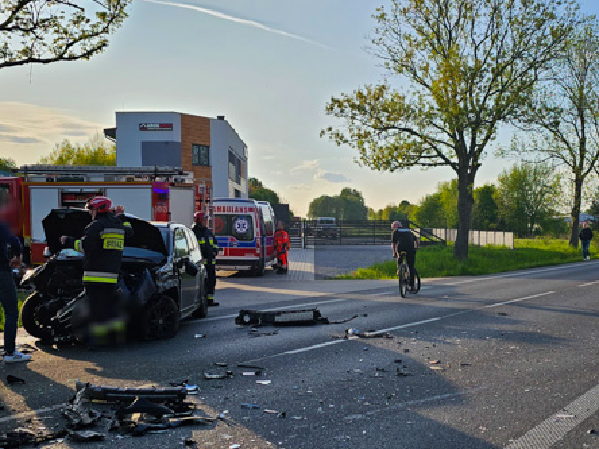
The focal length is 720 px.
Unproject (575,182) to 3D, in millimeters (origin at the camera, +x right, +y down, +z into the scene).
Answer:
(19008, -2915, 48472)

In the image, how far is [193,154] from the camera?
207 feet

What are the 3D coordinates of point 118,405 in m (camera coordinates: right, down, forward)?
(-1.58, 1.59, 6.39)

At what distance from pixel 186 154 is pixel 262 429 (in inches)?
2263

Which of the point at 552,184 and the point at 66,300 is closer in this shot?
the point at 66,300

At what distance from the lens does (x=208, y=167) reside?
6466 centimetres

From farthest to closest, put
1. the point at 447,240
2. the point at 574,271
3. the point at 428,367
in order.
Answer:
1. the point at 447,240
2. the point at 574,271
3. the point at 428,367

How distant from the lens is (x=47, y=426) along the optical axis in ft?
19.2

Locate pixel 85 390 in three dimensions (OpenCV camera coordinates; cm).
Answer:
(-194, 152, 669)

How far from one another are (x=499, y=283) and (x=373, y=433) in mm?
16097

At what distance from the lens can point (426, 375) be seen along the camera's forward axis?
7757mm

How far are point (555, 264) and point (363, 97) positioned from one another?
481 inches

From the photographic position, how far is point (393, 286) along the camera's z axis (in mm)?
20042

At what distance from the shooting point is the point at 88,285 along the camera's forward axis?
9.16 meters

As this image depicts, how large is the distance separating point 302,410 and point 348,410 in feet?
1.34

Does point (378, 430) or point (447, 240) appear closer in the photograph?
point (378, 430)

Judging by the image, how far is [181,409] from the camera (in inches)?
249

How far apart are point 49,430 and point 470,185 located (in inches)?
1073

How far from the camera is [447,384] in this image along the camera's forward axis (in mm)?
7298

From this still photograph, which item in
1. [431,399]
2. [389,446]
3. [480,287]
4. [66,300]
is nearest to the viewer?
[389,446]

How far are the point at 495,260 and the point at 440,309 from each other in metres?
19.0

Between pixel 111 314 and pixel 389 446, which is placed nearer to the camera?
pixel 389 446

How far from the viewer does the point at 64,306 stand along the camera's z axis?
977 cm
